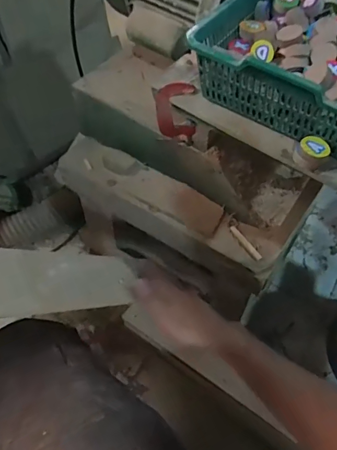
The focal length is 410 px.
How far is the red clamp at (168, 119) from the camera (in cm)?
51.7
